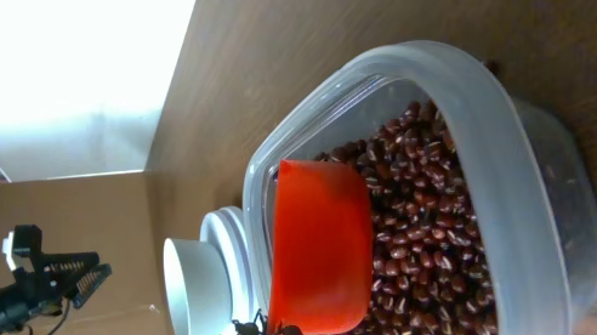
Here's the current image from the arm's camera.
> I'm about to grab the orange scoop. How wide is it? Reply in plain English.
Side to side, the width of the orange scoop is about 0.031 metres.
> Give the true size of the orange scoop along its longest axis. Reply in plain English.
The physical length of the orange scoop comes to roughly 0.054 metres.
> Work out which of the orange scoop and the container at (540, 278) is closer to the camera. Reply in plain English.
Of the orange scoop and the container at (540, 278), nearest the camera position is the container.
